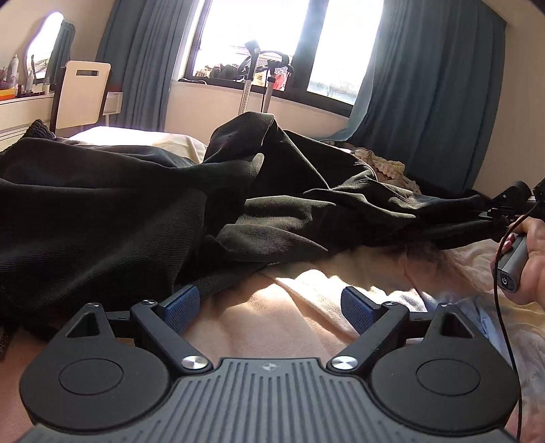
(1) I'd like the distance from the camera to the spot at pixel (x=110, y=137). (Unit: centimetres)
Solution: 43.4 cm.
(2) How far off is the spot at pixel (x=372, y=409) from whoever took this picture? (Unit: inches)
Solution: 1.7 in.
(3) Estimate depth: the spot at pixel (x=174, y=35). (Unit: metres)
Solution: 1.247 m.
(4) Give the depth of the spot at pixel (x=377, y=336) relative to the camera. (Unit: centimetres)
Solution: 7.3 cm.
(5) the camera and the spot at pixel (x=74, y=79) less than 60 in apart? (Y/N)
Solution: Y.
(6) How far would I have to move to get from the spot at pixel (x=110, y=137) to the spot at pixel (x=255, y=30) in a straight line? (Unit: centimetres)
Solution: 162.6 cm.
